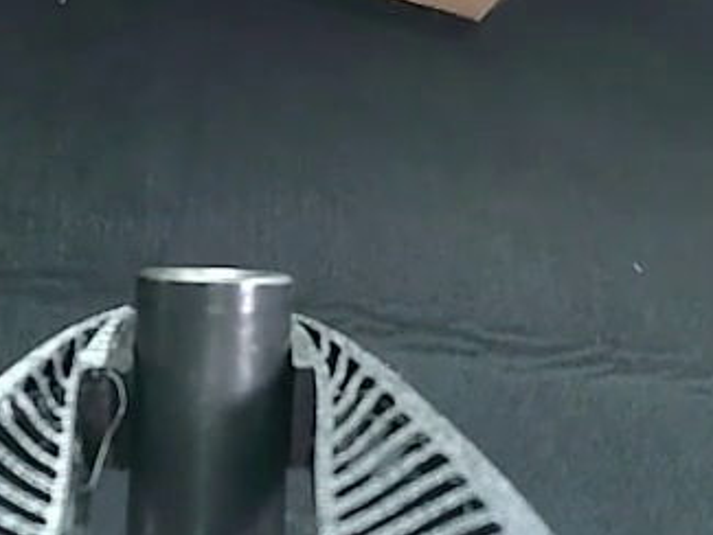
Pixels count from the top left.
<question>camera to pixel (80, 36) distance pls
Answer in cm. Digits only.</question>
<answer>40.4</answer>
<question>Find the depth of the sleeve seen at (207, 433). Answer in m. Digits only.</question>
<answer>0.119</answer>
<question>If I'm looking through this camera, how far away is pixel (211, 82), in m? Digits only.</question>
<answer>0.428</answer>
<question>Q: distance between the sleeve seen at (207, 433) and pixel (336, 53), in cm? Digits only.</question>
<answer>37.6</answer>
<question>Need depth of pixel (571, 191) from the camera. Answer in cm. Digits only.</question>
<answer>51.3</answer>
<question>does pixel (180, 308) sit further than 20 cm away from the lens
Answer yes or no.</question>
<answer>No.</answer>
